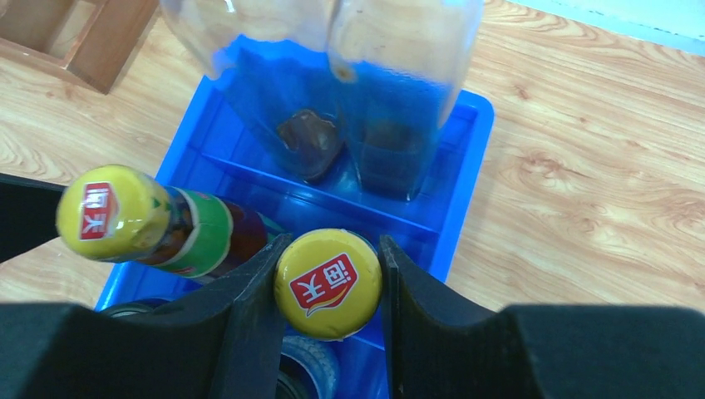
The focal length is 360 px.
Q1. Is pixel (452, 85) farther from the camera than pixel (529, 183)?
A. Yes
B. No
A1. B

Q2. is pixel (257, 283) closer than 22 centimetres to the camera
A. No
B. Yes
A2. B

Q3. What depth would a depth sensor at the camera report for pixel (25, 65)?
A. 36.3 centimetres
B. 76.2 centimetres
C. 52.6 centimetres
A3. A

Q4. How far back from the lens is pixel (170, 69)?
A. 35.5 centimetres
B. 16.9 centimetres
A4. A

